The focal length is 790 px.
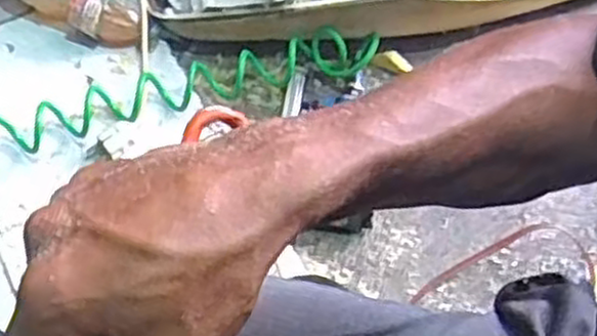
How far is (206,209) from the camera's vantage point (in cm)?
27.9

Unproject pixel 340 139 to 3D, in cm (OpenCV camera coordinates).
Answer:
(1.6, -1.1, 30.6)

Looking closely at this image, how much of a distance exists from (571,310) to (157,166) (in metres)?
0.359

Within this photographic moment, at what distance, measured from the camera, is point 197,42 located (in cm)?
102.6

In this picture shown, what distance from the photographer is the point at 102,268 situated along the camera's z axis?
0.887 feet

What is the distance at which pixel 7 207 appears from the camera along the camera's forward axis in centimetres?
89.8

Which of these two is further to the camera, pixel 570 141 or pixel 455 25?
pixel 455 25

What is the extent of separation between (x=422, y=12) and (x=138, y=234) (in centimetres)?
74.4

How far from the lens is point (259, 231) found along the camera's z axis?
0.281 m

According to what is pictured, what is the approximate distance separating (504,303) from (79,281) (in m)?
0.368

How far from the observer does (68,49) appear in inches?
39.78

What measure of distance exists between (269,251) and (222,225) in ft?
0.067

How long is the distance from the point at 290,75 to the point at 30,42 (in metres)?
0.343

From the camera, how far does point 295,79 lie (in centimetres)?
98.1

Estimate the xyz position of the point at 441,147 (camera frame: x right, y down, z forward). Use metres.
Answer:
(0.058, -0.009, 0.325)

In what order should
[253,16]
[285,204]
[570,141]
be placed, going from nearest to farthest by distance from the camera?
[285,204] < [570,141] < [253,16]

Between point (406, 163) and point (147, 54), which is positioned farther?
point (147, 54)

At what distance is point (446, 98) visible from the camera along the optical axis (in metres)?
0.335

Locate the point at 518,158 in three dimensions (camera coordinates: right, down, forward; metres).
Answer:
(0.098, -0.005, 0.359)

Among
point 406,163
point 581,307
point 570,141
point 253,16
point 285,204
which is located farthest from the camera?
point 253,16

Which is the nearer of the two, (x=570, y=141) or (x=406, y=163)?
(x=406, y=163)

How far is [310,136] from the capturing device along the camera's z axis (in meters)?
0.307

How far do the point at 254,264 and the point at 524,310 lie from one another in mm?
322
